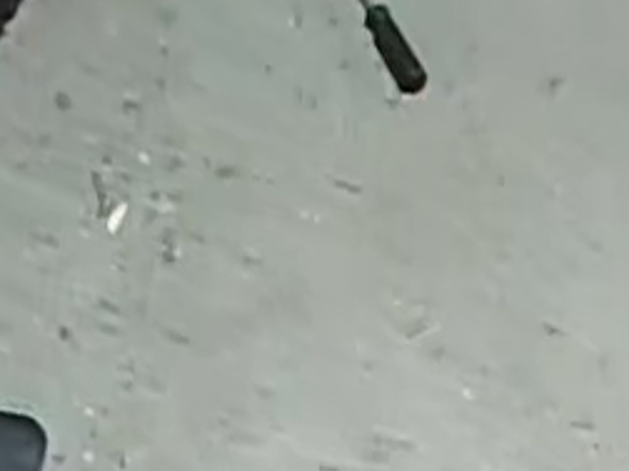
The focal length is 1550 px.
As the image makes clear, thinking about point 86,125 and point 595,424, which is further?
point 86,125

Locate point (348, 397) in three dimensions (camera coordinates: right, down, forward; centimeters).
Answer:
(1.7, 8.4, 79.6)

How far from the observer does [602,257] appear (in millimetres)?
842

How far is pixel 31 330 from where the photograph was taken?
0.81 metres

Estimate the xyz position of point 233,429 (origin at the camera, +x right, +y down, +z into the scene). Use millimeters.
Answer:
(-41, 99, 784)

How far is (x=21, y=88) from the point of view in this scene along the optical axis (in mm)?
899

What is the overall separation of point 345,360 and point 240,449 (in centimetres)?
7.4

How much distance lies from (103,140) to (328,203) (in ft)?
0.43

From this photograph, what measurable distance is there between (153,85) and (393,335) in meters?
0.20

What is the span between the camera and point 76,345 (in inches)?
31.58

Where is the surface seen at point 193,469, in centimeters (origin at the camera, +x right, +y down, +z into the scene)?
(-6.0, 11.7, 77.3)

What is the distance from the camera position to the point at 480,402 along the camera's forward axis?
797 millimetres

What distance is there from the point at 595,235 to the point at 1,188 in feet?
1.07

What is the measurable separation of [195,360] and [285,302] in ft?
0.19

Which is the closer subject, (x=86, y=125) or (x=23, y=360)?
(x=23, y=360)

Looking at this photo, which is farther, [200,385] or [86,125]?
[86,125]

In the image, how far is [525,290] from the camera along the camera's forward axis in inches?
32.59

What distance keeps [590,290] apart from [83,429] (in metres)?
0.28

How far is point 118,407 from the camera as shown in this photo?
0.79m

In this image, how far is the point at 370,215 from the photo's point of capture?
0.85 m

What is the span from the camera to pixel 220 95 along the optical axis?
34.51 inches
